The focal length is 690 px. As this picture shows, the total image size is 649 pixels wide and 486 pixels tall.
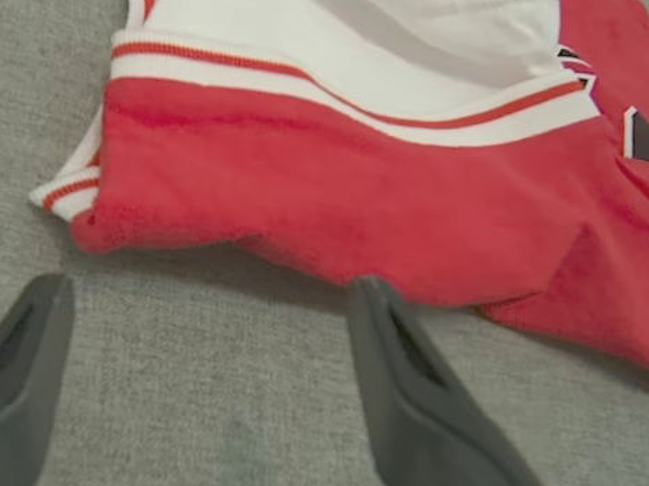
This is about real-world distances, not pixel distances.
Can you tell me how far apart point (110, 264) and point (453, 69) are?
0.132 metres

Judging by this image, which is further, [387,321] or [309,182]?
[309,182]

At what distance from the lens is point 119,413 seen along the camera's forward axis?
12.6 centimetres

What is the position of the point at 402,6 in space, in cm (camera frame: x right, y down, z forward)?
(2.4, -7.2, 21.6)

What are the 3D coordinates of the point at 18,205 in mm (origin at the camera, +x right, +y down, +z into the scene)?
(-64, -8, 136)

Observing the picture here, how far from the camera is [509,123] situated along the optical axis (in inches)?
8.56

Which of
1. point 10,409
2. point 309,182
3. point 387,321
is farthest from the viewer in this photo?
point 309,182

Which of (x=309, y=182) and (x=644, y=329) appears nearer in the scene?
(x=309, y=182)

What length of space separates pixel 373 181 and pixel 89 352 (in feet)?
0.261

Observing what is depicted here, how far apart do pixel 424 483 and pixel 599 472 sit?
0.130 metres

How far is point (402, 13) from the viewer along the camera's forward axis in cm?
21.6

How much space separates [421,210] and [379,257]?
0.018m

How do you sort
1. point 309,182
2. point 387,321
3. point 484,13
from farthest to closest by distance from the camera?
point 484,13 → point 309,182 → point 387,321

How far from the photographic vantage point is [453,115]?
0.211m

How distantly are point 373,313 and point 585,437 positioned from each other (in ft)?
0.409

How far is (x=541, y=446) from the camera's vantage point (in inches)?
7.23

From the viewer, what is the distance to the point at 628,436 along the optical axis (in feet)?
0.670

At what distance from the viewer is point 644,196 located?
0.777ft

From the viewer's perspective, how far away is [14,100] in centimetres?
14.8

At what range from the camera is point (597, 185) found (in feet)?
0.751

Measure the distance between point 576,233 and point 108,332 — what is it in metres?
0.124

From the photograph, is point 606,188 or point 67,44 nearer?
point 67,44

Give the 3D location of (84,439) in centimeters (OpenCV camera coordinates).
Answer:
(-4.4, 3.7, 12.0)
